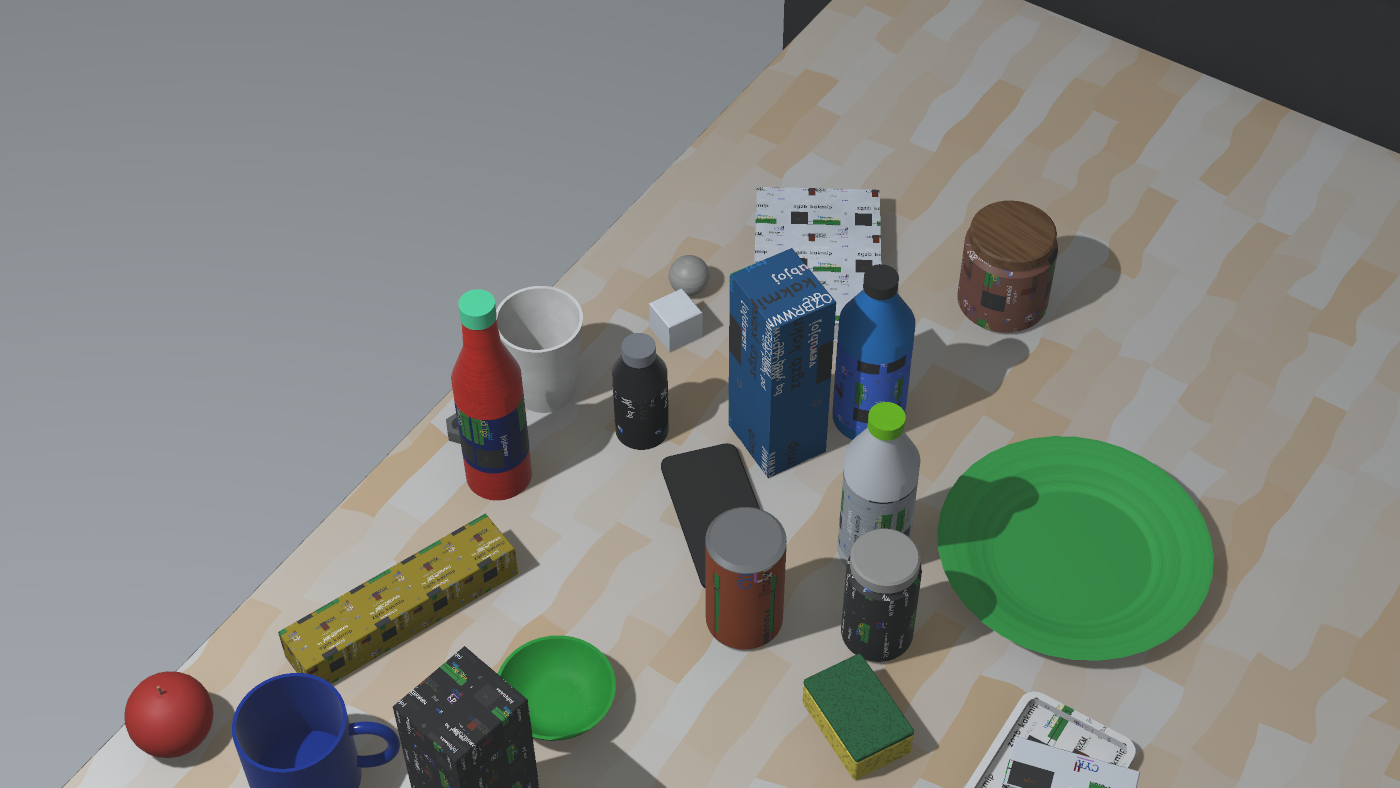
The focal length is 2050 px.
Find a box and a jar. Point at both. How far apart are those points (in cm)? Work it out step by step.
Box: pixel (400, 601), depth ≈ 172.5 cm
Jar: pixel (881, 595), depth ≈ 165.4 cm
Gap in the image plane ≈ 39.8 cm
Depth gap = 172.5 - 165.4 = 7.1 cm
Distance = √(gap in the image plane² + depth gap²) = √(39.8² + 7.1²) = 40.4 cm
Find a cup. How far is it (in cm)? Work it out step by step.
Pixel: (540, 330)
Opposite edges: (533, 286), (558, 409)
Size in the image = √((558 - 533)² + (409 - 286)²) = 126 px
True size ≈ 11.7 cm
Depth = focal length × true size / size in the image = 2050 × 11.7 / 126 = 190.4 cm
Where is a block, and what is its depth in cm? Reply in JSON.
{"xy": [675, 320], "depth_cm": 192.9}
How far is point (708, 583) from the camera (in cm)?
169.5
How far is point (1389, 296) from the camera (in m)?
1.994
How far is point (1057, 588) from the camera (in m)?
1.774
